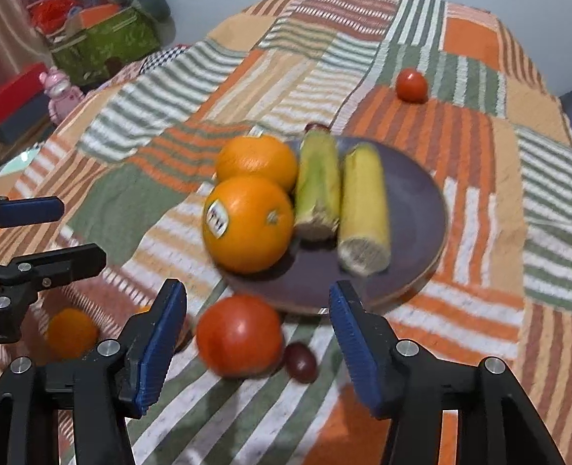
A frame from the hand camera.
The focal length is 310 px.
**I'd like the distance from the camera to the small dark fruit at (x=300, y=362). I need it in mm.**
168 mm

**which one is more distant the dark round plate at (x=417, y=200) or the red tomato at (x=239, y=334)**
The dark round plate

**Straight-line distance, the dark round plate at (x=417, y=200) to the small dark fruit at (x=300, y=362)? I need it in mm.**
156 mm

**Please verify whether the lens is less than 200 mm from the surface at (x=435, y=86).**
No

